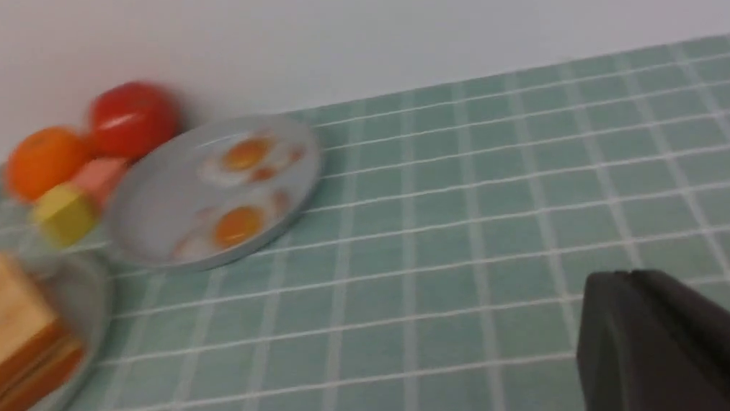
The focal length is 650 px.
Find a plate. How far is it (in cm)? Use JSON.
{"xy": [176, 193], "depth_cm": 57.5}
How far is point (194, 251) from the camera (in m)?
0.506
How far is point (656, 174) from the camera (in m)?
0.471
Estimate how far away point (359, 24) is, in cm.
59.3
